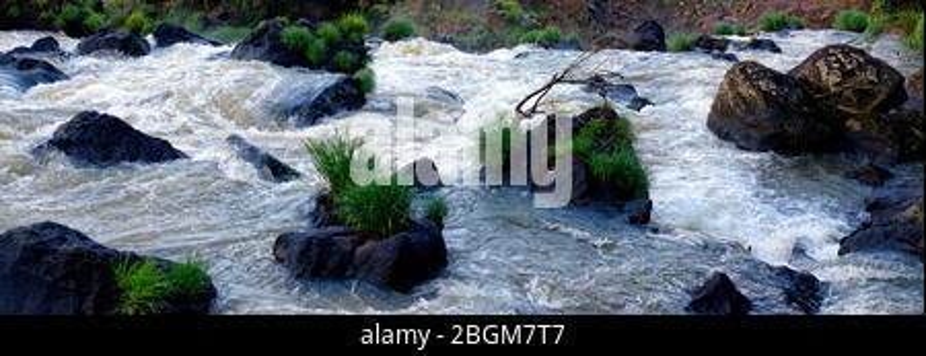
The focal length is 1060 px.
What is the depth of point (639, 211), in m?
12.000
